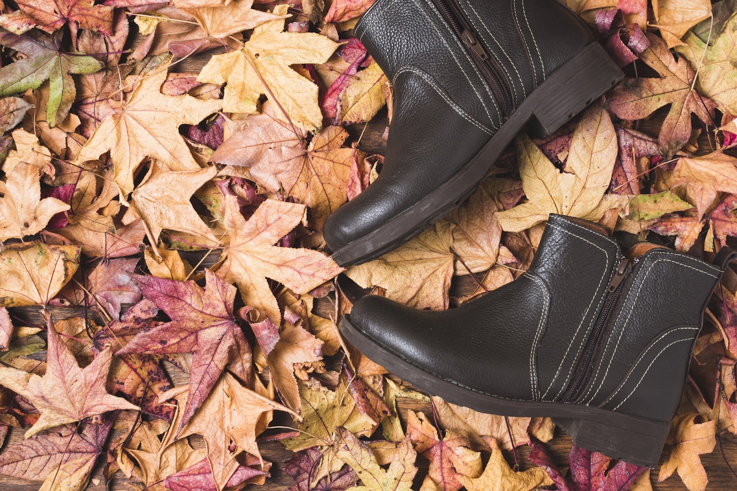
- Please estimate the real-world length of the black leather boot at column 562, row 339, taking its longest visible dimension.
- about 26.4 cm
- The yellow maple leaf at column 147, row 131, length end to end?
- about 13.2 cm
- I'm curious how wide the dry maple leaf at column 193, row 331 is.
- about 10.4 cm
- From the image, estimate how long the rubber outsole at column 565, row 414 really is.
- about 26.7 cm
- Estimate how far from the lens the yellow maple leaf at column 147, row 131 is.
- about 55.3 cm
